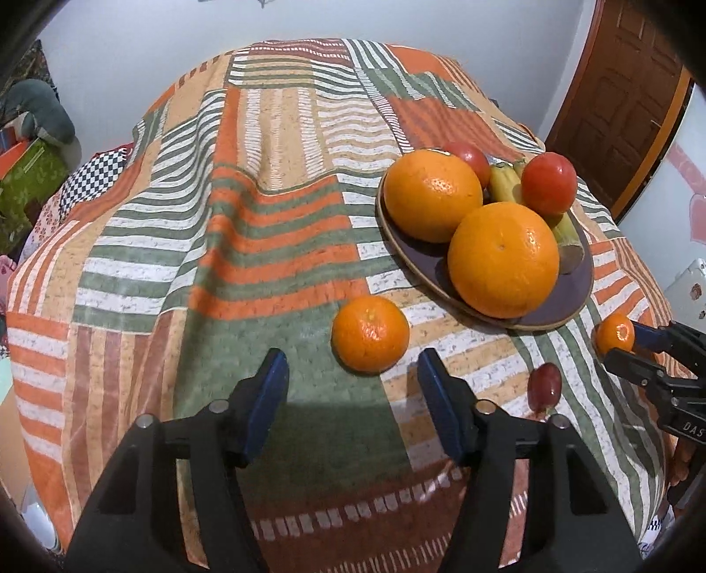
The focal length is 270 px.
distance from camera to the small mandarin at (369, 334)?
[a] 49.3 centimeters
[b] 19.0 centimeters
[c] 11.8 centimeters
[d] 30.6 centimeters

[c]

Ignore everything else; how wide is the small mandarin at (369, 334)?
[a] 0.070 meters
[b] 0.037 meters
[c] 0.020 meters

[b]

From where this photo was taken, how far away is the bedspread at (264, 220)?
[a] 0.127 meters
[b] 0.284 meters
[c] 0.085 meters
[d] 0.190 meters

[d]

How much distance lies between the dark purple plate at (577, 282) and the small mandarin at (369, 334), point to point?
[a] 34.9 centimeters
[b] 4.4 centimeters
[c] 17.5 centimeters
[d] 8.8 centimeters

[c]

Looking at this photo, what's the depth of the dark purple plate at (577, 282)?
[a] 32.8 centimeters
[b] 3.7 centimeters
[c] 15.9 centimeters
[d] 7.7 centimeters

[c]

